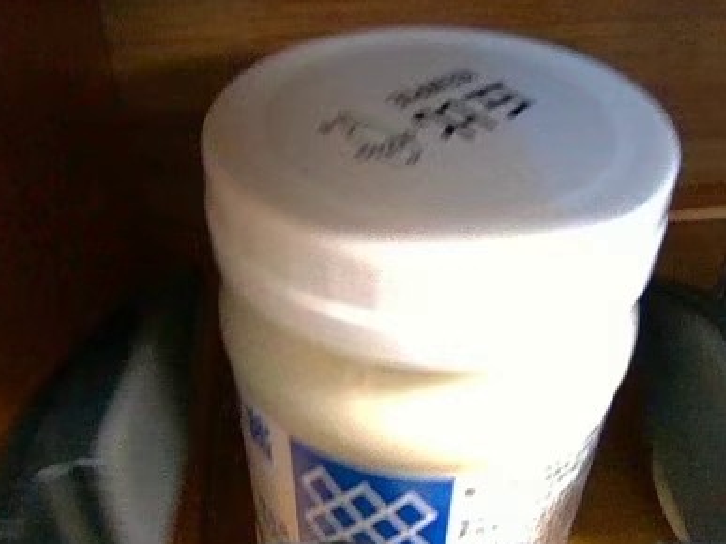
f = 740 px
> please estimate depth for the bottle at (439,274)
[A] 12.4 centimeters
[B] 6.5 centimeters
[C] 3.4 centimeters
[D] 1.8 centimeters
B
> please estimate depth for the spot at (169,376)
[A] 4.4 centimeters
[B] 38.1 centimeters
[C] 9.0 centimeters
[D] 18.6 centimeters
C
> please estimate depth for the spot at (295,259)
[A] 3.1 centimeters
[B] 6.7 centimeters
B
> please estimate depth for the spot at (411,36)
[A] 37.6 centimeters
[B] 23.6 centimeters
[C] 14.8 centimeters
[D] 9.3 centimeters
D
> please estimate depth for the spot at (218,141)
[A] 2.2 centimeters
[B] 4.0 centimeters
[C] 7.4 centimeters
C
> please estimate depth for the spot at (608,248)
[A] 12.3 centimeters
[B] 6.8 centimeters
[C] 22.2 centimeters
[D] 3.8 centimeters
B
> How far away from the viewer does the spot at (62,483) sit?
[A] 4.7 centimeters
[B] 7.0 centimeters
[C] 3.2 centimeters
B
